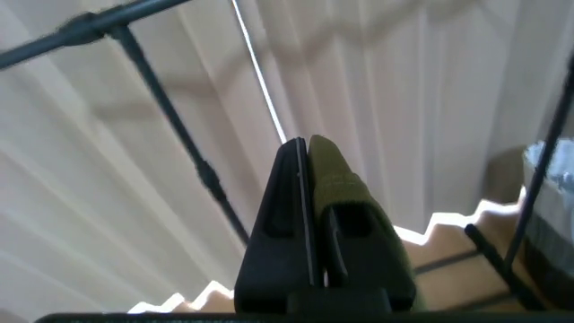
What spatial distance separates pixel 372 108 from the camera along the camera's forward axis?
832 mm

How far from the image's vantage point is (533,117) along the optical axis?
0.892m

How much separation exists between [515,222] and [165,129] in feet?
4.202

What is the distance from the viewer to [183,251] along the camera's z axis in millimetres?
1093

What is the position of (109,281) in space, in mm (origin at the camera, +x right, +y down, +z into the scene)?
(-661, 469, 1102)

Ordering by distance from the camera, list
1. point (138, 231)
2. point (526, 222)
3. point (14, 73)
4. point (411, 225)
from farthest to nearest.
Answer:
point (411, 225) > point (138, 231) > point (526, 222) > point (14, 73)

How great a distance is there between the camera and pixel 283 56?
67.8 centimetres

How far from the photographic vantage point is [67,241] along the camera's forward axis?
935mm

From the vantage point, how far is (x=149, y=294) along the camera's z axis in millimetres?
1190

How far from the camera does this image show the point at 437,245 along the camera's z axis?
3.744ft

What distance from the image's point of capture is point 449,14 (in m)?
0.703

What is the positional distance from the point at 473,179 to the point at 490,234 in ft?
0.829

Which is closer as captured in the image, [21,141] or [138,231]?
[21,141]

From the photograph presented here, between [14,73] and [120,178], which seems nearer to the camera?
[14,73]

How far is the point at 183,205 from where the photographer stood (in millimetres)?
893

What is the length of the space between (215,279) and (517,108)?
122.6 centimetres

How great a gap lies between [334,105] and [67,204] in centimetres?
80.0

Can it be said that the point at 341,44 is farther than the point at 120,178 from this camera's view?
No

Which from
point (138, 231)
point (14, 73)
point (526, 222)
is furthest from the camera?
point (138, 231)

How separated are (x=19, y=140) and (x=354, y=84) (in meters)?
0.825

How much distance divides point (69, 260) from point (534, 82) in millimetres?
1560

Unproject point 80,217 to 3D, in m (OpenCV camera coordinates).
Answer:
(-0.609, 0.179, 0.869)

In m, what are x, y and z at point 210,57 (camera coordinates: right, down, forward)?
(-0.168, -0.228, 0.668)
